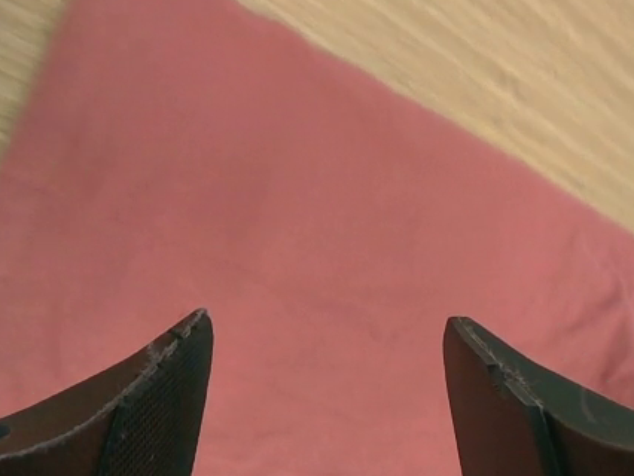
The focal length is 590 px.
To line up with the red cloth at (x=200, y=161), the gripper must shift left.
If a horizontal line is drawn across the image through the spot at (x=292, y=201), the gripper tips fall below it.
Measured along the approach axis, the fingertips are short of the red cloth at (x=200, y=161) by 0.138 metres.
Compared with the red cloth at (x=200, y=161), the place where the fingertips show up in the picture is lower.
